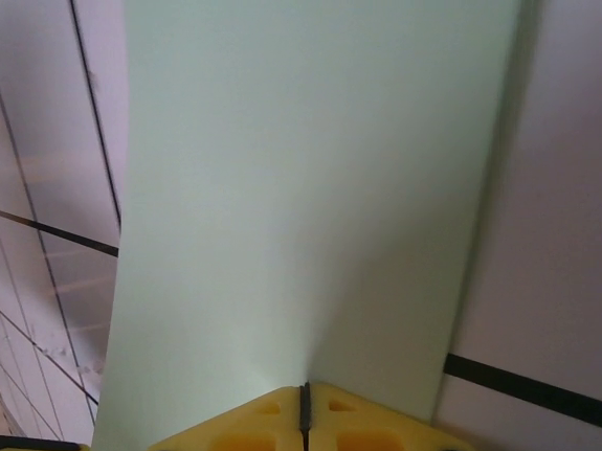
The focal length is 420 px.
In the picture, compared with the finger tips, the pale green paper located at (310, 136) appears higher.
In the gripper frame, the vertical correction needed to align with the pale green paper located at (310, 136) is 58 mm up.
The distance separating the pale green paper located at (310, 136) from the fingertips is 59 mm.
